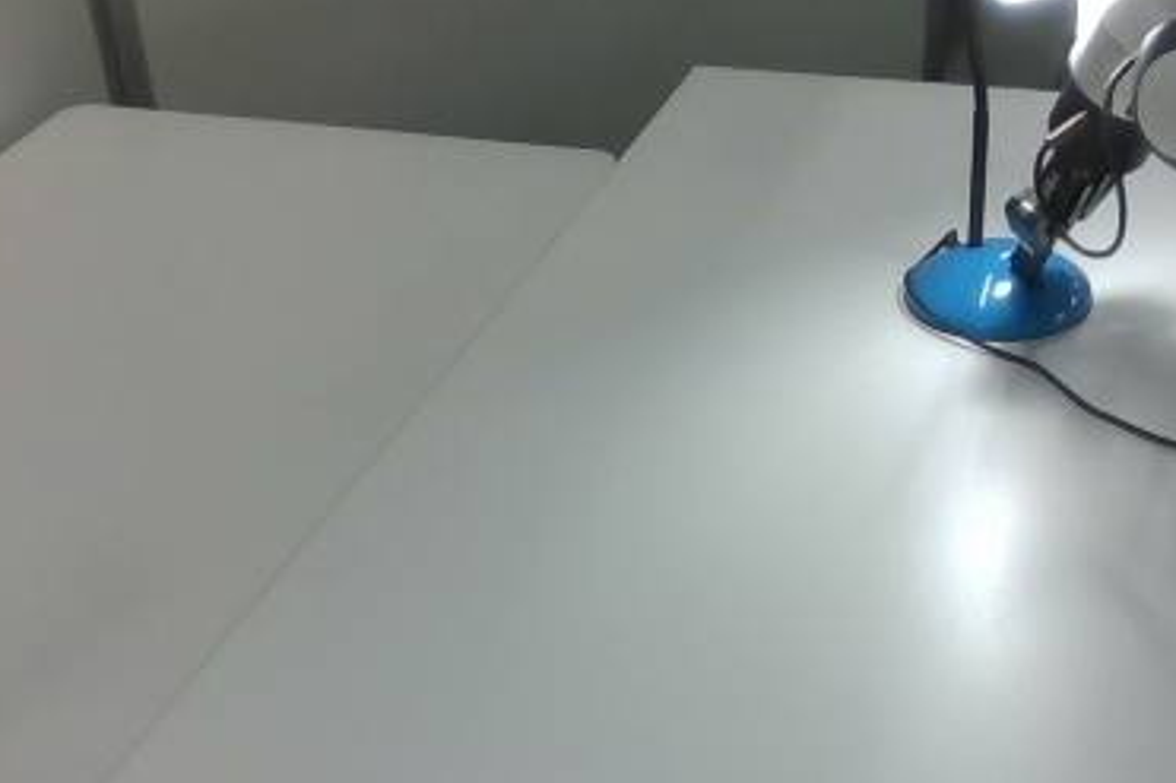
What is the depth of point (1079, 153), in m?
1.328
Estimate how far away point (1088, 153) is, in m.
1.323
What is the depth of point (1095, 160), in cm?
132.5
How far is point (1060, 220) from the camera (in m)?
1.395
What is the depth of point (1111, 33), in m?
1.258
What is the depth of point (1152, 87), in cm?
114.8
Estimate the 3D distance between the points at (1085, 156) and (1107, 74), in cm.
7.0
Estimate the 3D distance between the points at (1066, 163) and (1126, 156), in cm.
4.1
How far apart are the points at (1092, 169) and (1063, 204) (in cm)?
4.8
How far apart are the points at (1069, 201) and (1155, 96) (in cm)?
23.2
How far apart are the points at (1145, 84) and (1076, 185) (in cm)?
21.3
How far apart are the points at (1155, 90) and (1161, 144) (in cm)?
3.3
